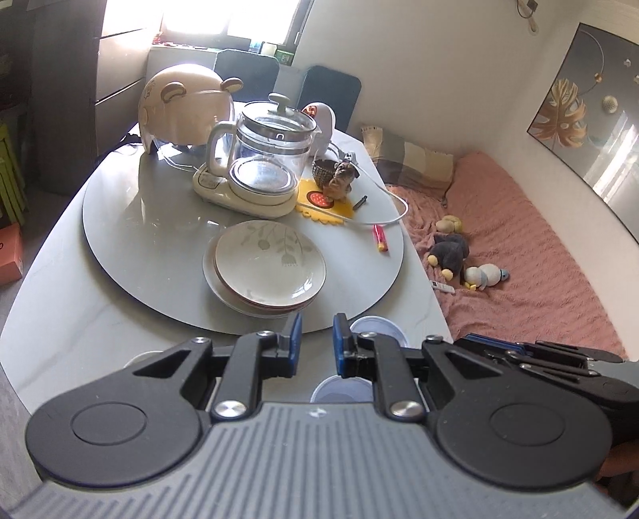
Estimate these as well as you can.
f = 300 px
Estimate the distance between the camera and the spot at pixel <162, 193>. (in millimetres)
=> approx. 594 mm
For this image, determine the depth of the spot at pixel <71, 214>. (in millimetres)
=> approx. 486 mm
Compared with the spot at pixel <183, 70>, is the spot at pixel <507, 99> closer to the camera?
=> no
